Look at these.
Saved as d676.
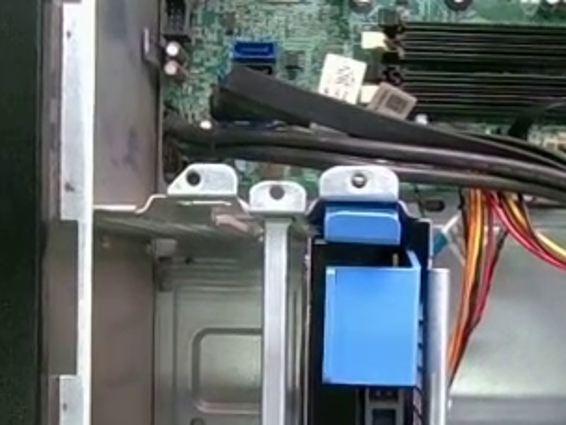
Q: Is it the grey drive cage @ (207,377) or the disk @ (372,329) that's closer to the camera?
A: The closer one is the disk.
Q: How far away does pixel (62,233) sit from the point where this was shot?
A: 6.1 in, roughly.
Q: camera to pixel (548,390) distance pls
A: 12.0 in.
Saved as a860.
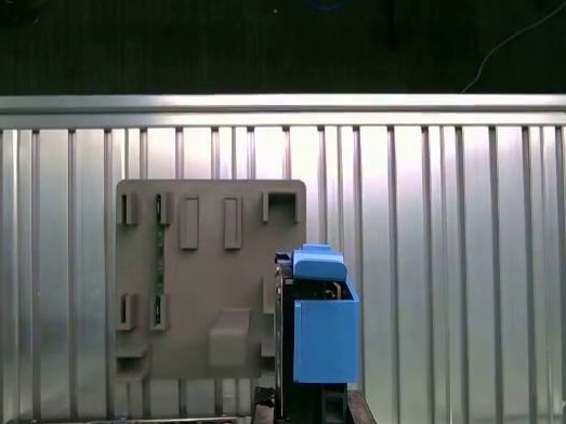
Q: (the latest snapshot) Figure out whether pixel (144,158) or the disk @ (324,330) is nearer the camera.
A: That would be the disk @ (324,330).
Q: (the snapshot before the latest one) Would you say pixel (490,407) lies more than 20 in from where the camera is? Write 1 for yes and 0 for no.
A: 0
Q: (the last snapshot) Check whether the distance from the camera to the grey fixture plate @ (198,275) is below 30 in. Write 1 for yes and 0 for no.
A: 1
